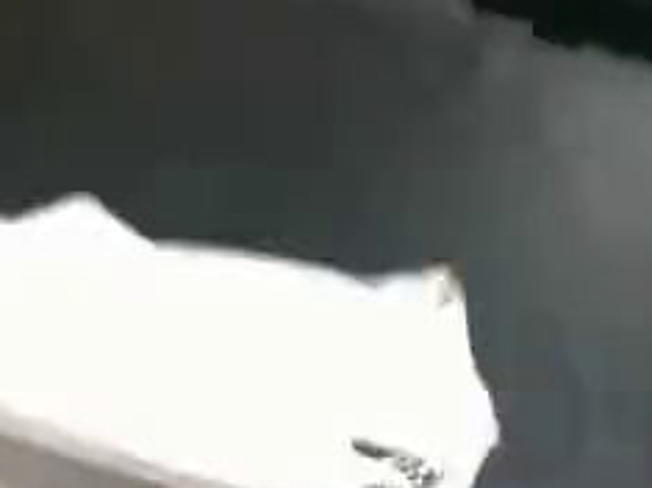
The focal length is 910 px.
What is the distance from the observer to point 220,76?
478 millimetres

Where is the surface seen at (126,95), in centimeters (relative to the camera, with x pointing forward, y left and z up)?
(45.3, 9.9, 7.3)

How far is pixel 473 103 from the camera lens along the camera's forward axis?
484 mm

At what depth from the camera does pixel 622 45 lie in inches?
59.77

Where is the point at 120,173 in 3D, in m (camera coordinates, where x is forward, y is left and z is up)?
(0.401, 0.090, 0.031)

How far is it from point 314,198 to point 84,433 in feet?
0.559

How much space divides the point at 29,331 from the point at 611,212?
264mm

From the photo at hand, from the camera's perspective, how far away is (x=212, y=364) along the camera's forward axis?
30.0cm

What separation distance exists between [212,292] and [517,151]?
7.59 inches

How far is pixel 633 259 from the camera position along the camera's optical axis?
0.395 metres

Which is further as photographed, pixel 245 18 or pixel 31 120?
pixel 245 18

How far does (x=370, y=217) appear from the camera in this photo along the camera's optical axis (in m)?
0.398

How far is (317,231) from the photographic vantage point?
0.385 m

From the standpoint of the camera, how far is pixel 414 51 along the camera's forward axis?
522mm

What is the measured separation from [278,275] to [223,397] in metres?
0.073

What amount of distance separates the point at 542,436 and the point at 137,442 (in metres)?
0.139

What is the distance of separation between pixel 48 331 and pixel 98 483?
60 mm

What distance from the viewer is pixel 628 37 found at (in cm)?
150.7

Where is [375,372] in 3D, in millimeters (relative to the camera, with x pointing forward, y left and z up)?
(308, -17, -44)
